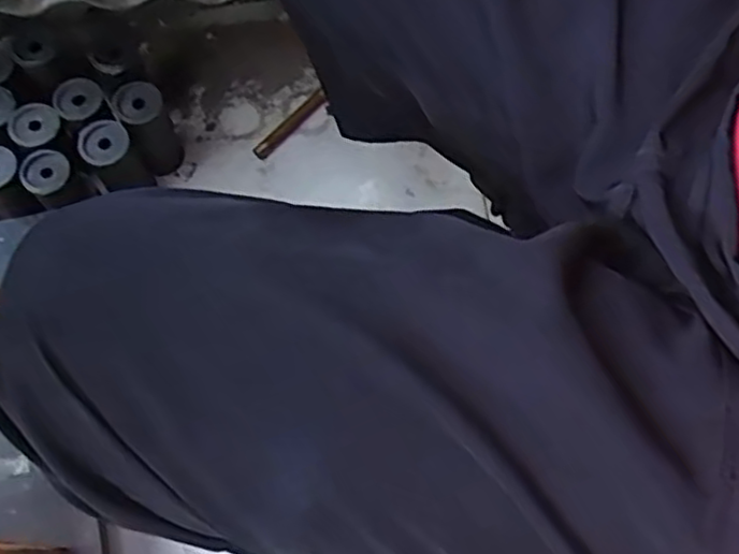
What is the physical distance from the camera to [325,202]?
78.0cm

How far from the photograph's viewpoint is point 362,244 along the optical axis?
358mm

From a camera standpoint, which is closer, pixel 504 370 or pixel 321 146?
pixel 504 370

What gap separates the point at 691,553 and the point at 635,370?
0.071 metres

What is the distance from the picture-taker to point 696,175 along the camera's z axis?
0.369 meters

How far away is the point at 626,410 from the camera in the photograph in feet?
0.963

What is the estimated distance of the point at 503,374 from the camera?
0.990 ft

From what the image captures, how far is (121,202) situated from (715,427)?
0.277 m

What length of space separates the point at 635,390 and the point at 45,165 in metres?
0.541

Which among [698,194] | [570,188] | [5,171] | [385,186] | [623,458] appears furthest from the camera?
[385,186]

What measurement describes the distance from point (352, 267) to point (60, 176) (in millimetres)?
422

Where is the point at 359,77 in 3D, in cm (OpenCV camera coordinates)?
(-0.6, -12.5, 48.0)

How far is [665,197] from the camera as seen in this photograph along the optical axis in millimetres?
365

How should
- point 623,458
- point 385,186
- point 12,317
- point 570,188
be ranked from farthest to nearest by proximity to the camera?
point 385,186
point 570,188
point 12,317
point 623,458

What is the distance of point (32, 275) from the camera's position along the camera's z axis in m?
0.334

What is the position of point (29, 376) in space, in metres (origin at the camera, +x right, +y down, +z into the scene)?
(-0.141, 0.041, 0.317)

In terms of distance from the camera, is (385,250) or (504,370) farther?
(385,250)

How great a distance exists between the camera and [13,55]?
0.691 m

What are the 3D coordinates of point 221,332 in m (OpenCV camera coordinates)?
(-0.060, 0.022, 0.309)

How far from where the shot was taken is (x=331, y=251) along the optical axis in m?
0.347

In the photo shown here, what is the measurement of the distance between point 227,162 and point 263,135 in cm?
4.6

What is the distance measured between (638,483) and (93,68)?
0.604 metres

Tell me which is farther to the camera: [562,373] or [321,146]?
[321,146]
